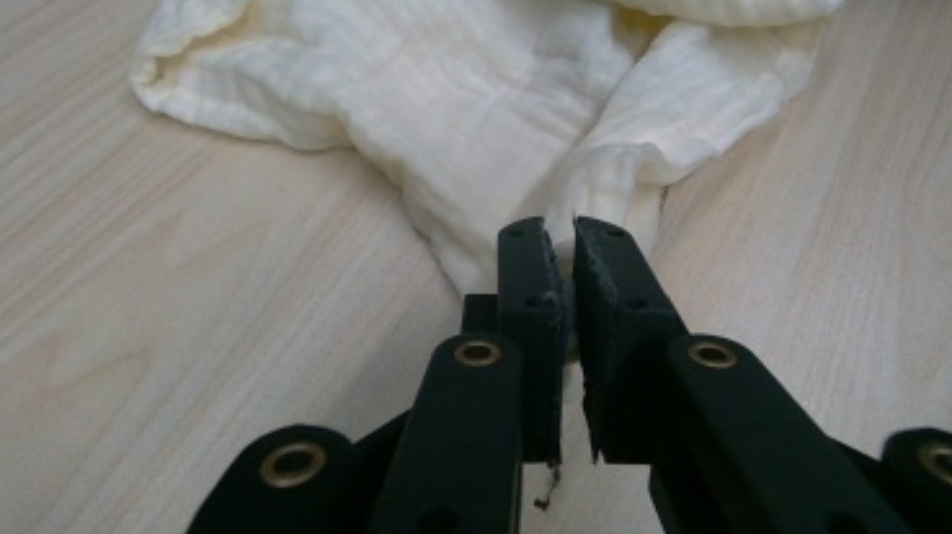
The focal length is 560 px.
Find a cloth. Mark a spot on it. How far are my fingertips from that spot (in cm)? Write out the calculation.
Where the fingertips would meet: at (558, 267), depth ≈ 11.4 cm
Cloth: at (535, 58), depth ≈ 18.4 cm
Forward = object depth - fingertip depth = 18.4 - 11.4 = 7.0 cm
Right of the fingertips ≈ -0.2 cm
Down from the fingertips ≈ -6.4 cm
Straight-line distance = sqrt(forward^2 + right^2 + down^2) = sqrt(7.0^2 + (-0.2)^2 + (-6.4)^2) = 9.5 cm
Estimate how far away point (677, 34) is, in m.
0.176
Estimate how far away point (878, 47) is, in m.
0.195
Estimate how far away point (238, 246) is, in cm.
15.2
